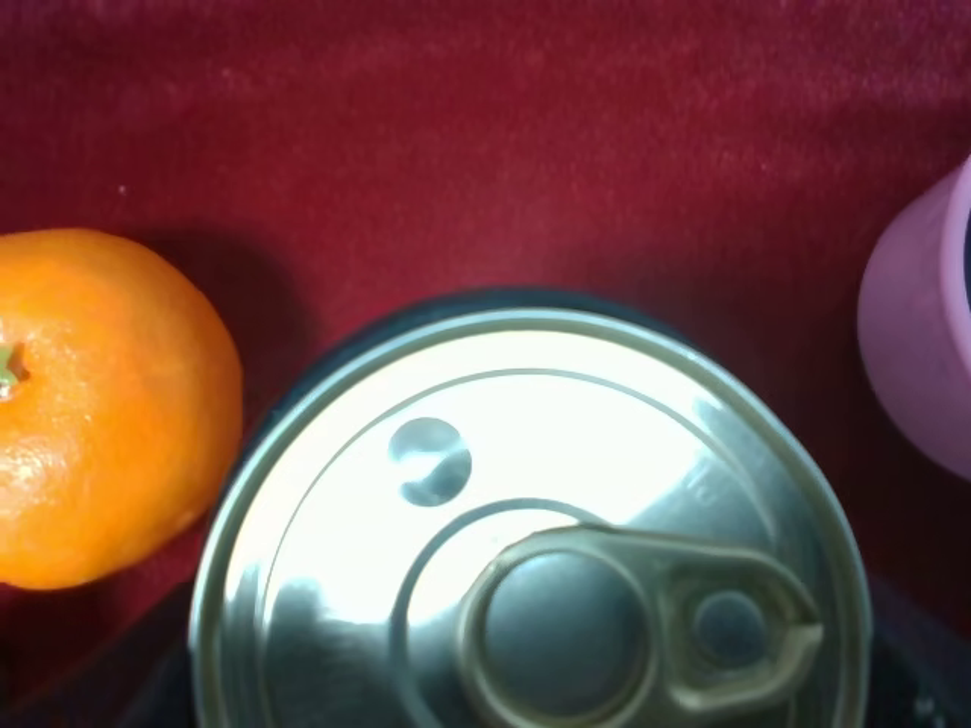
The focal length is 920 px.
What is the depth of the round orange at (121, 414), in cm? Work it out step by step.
Actual span ≈ 6.7 cm
Endpoints: (121, 238), (121, 569)
Span in pixels = 569 - 238 = 331 px
Distance = focal length * actual span / span in pixels = 920 * 6.7 / 331 = 18.6 cm
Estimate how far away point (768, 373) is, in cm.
22.7
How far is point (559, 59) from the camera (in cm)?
23.8
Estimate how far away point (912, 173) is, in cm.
23.4
